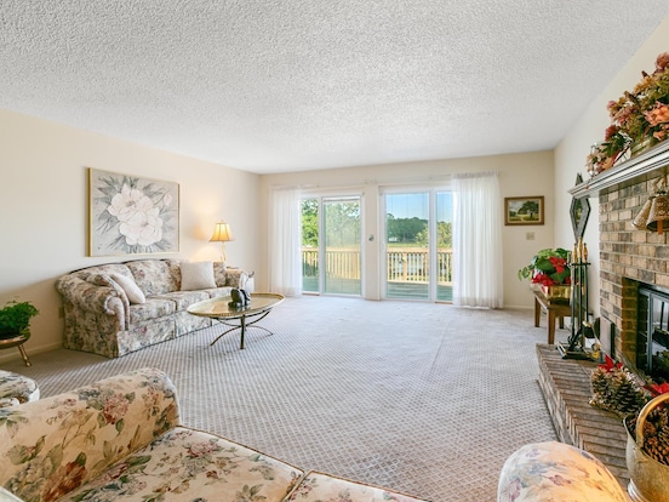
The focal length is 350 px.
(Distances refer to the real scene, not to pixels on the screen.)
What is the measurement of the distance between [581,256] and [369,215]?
3.75 m

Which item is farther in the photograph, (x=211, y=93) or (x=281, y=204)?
(x=281, y=204)

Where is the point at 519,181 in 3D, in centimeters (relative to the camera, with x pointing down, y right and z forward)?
(-102, 271, 500)

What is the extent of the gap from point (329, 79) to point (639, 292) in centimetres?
246

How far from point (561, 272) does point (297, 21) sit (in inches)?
125

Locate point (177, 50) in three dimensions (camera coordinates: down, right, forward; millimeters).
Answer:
(-1246, -970, 2185)

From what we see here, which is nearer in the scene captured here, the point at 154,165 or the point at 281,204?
the point at 154,165

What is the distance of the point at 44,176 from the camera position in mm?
3549

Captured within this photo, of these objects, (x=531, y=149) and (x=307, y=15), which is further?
(x=531, y=149)

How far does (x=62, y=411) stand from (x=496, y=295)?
514 centimetres

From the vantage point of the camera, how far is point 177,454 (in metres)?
1.17

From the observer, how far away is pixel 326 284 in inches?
254

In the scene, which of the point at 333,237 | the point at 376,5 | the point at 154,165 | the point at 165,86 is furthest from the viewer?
the point at 333,237

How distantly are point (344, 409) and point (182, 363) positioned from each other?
1.66 m

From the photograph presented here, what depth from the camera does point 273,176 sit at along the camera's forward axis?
6.59 metres

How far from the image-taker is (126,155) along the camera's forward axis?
4.27 m

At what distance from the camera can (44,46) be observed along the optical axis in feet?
7.03

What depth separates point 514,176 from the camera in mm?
5015

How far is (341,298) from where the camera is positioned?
19.9ft

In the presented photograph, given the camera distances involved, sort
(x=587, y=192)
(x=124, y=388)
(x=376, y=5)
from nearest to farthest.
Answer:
(x=124, y=388)
(x=376, y=5)
(x=587, y=192)

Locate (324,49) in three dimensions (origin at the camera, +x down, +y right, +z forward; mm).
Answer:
(-1251, -60, 2152)

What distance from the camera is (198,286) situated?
4.60 m

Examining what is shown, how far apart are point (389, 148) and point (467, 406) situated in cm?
341
